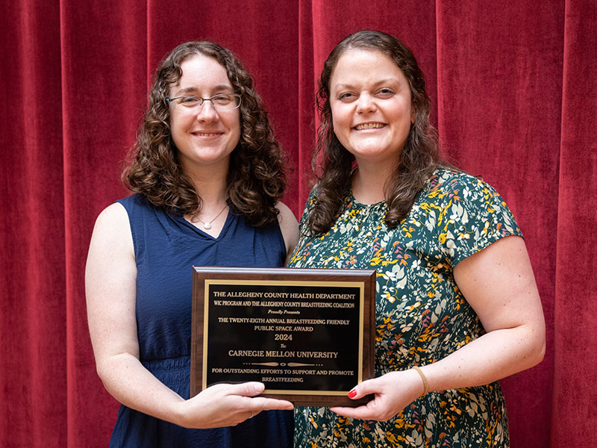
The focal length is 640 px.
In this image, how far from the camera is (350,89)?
1.51 metres

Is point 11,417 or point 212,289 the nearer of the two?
point 212,289

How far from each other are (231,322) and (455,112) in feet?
3.17

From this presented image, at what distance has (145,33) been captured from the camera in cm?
230

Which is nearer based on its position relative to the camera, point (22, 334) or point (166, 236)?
point (166, 236)

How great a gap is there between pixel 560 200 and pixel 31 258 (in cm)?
185

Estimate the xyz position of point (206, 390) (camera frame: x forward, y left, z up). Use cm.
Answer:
(130, 19, -34)

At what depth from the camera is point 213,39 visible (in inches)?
87.6

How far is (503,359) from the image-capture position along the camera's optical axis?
4.41 feet

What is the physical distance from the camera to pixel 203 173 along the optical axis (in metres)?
1.70

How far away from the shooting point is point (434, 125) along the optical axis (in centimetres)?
198

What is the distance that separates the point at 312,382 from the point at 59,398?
4.94 feet

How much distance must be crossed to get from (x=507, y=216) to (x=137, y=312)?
2.87 ft

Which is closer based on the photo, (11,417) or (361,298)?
(361,298)

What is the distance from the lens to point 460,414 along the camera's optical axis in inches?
56.4

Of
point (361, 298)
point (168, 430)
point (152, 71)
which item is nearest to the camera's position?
point (361, 298)

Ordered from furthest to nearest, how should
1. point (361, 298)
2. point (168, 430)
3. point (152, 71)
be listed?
point (152, 71), point (168, 430), point (361, 298)

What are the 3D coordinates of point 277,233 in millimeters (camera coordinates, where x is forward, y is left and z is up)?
(1732, 57, -25)

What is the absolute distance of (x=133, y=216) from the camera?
1.57m

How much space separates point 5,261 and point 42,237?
17 centimetres

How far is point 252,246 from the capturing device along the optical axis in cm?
165

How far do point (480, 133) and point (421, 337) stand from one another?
0.73 m

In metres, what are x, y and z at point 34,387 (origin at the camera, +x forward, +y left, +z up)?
(2.44, 1.00, -0.62)
